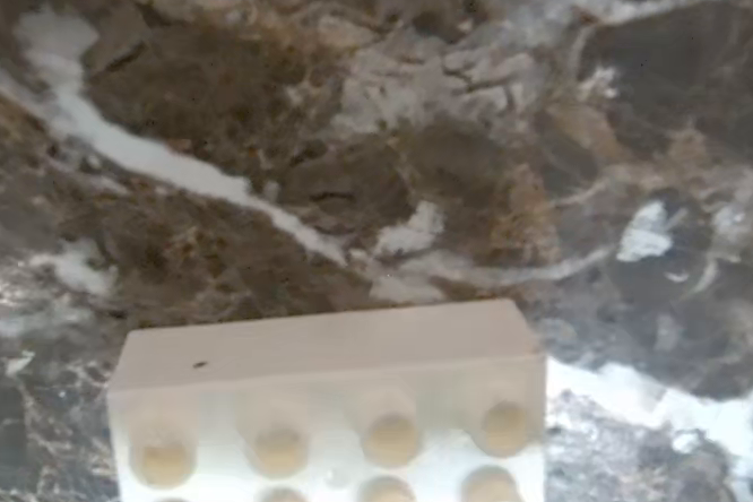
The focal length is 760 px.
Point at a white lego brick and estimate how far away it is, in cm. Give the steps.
Pixel: (310, 440)
Edges: (115, 463), (542, 426)
Size in the image = √((542 − 115)² + (463 − 426)²) = 429 px
Real size ≈ 6.2 cm
Distance from the camera = focal length × real size / size in the image = 760 × 6.2 / 429 = 11.0 cm
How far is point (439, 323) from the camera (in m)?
0.121
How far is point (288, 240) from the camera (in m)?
0.122
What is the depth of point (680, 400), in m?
0.135
